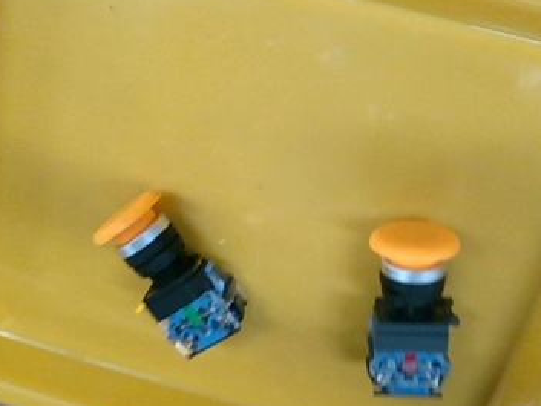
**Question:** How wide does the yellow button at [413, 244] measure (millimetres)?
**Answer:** ~39 millimetres

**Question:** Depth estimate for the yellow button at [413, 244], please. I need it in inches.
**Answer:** ~10.3 inches

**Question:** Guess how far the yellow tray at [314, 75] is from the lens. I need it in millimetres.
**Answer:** ~264 millimetres

